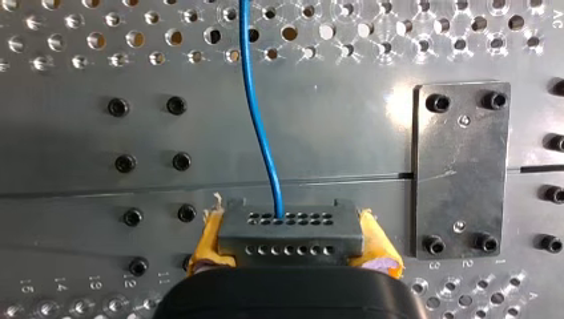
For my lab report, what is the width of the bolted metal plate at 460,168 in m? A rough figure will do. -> 0.05 metres
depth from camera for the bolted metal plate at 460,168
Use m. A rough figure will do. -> 0.22 metres
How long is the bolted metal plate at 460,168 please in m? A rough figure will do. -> 0.10 metres
